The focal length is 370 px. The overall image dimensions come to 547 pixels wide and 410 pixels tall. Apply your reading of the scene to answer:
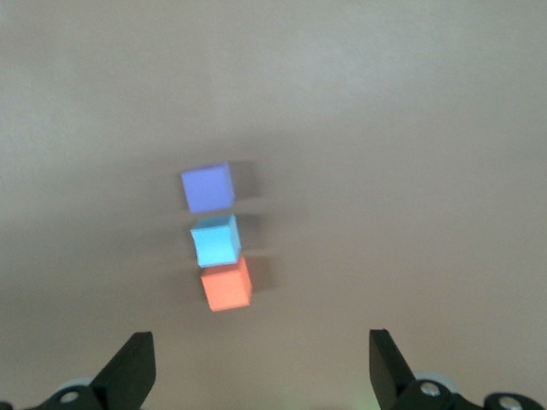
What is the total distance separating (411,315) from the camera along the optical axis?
65.3 centimetres

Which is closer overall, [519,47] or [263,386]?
[519,47]

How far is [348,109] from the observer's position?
55.7cm

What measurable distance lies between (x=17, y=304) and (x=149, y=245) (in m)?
0.28

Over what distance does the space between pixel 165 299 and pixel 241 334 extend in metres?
0.15

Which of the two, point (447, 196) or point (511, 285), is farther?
point (511, 285)

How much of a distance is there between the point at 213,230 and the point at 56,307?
357 millimetres

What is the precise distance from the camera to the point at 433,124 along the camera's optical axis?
1.832 ft

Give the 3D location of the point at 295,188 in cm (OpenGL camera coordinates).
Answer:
(3.7, 2.8, -59.5)

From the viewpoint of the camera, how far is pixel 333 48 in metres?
0.53

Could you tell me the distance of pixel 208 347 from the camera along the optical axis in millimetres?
686

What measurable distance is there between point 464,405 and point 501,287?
643 mm

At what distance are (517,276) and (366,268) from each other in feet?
0.88

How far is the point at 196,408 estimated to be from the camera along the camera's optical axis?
728mm

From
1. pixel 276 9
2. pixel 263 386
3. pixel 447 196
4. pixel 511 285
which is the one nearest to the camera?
pixel 276 9

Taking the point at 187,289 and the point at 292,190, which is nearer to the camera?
the point at 292,190

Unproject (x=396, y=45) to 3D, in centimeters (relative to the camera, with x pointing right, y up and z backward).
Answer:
(18.2, 23.5, -52.8)

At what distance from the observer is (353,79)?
0.54m

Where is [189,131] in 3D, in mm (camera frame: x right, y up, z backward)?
(-132, 115, -575)

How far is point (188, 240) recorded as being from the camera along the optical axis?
628mm

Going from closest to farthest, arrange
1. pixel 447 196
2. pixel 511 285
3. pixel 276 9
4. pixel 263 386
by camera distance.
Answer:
pixel 276 9, pixel 447 196, pixel 511 285, pixel 263 386

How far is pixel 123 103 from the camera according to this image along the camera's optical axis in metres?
0.57

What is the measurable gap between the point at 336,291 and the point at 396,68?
382 millimetres
